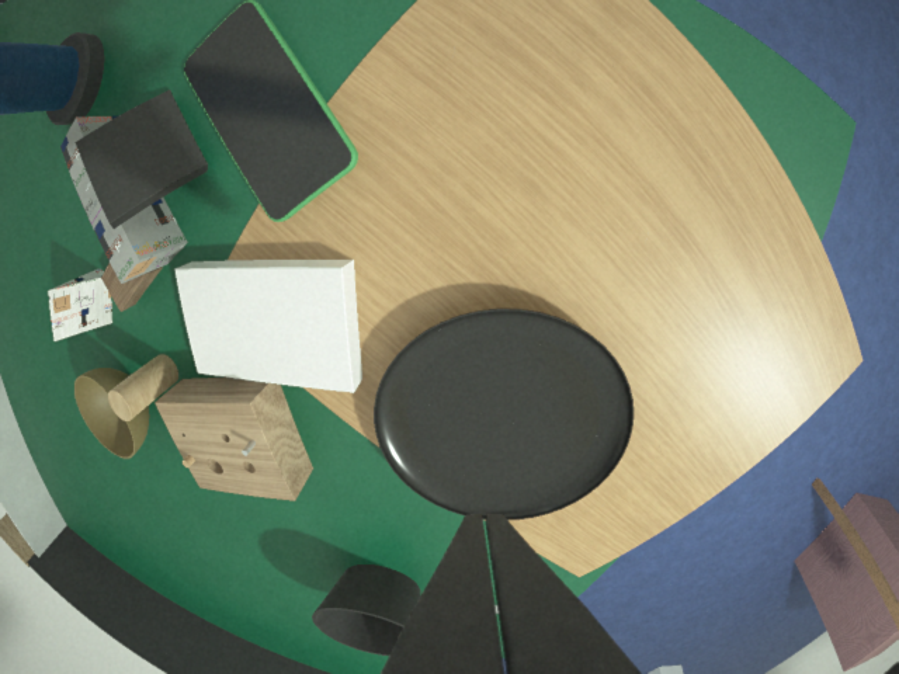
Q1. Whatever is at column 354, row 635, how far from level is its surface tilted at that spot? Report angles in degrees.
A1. 76

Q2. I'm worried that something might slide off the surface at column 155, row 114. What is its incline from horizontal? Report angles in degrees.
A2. 46

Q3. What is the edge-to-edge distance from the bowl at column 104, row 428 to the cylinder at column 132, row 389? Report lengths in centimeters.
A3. 2.7

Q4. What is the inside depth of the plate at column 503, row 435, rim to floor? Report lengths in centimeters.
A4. 1.4

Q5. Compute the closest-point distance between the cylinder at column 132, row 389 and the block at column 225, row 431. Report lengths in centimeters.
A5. 0.5

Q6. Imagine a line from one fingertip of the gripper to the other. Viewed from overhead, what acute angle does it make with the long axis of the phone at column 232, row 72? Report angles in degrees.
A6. 59

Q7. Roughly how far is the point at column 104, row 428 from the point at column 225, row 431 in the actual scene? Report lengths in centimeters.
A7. 21.9

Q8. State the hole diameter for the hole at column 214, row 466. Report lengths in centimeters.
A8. 1.8

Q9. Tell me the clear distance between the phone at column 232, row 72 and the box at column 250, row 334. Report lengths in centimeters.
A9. 2.7

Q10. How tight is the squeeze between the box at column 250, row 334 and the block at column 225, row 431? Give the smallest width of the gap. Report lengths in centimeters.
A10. 0.6

